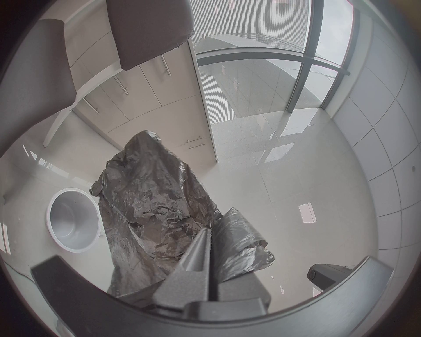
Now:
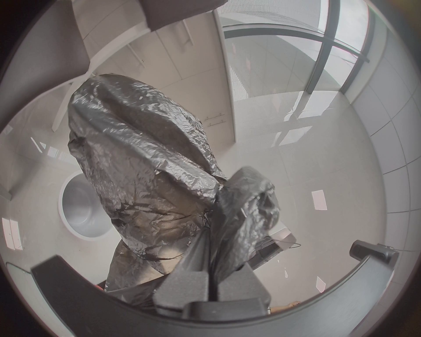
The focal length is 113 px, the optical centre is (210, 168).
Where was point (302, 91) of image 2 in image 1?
[282, 111]
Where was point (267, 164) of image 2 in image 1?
[248, 183]
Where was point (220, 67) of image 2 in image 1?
[196, 95]
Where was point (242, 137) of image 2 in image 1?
[224, 157]
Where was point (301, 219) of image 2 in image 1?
[285, 235]
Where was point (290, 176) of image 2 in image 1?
[272, 194]
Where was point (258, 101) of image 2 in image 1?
[241, 122]
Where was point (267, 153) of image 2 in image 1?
[248, 173]
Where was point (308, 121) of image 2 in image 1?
[289, 139]
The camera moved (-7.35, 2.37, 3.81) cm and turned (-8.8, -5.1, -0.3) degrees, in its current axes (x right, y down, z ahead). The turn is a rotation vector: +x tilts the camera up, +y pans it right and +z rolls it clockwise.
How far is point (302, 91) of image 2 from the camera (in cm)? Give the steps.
In image 1: (282, 111)
Lens distortion: too large to triangulate
Estimated depth ≈ 113.0 cm
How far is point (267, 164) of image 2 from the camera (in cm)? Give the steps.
In image 1: (248, 183)
Lens distortion: small
Without the rotation = (248, 183) rotated by (8.8, 5.1, 0.3) degrees = (259, 166)
Parallax in x = 259 - 267 = -8 px, too small to triangulate
Estimated depth ≈ 102.8 cm
